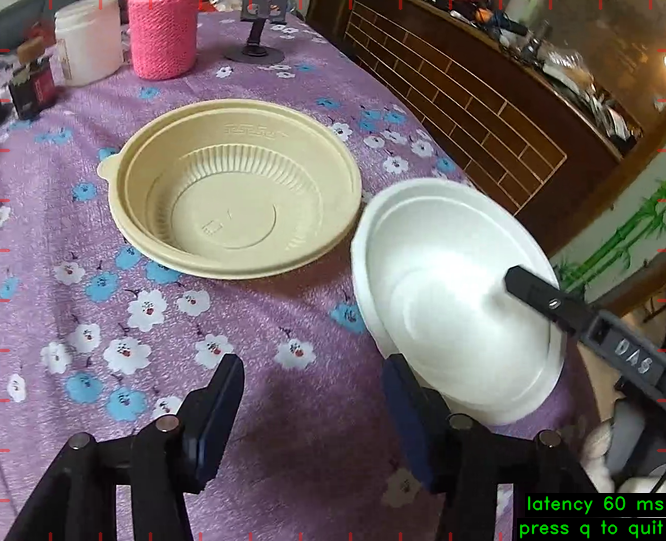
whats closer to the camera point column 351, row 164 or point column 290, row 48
Point column 351, row 164
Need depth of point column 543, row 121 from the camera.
About 57.8 cm
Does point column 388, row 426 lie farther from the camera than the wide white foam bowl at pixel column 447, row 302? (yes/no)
No
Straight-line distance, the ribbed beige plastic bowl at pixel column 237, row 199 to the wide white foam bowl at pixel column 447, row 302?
About 15.9 cm
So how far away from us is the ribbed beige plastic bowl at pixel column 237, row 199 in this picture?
About 20.6 cm
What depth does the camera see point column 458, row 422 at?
About 7.5 cm
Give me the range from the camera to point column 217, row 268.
About 12.6 cm
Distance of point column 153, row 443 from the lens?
About 6.1 cm
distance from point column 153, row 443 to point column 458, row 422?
About 8.1 cm
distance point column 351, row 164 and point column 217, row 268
About 10.5 cm
